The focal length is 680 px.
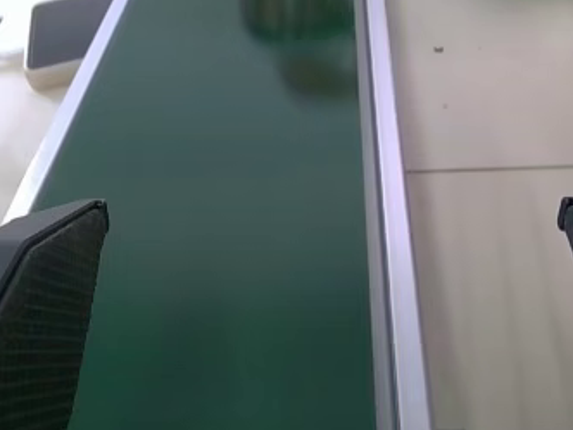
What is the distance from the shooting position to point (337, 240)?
15.7 centimetres

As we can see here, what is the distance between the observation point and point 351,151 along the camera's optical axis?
0.179m

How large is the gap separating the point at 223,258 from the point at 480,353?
99mm

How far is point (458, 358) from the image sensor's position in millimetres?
212

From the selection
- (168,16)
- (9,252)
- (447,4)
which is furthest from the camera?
(447,4)

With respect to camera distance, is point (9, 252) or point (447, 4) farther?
point (447, 4)

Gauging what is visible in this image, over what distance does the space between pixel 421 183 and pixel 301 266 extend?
131mm

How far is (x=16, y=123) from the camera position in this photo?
339 millimetres

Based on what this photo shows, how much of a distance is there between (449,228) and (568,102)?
0.324 ft

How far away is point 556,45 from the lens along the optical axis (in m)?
0.332

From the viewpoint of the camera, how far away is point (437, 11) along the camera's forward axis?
0.365 metres

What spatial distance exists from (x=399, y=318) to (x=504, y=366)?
0.088 metres

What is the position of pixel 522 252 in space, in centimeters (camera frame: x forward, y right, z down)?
(24.2, 8.2, 1.3)

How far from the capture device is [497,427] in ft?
0.645

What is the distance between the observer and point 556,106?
30.0 centimetres

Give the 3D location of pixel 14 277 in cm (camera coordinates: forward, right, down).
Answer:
(7.2, -2.9, 0.6)

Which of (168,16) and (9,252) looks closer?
(9,252)

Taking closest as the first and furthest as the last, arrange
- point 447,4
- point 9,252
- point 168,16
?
point 9,252 → point 168,16 → point 447,4

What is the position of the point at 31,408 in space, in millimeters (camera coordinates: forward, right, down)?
(74, -27, 21)

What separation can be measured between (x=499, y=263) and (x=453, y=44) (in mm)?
146

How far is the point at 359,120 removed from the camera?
0.189m
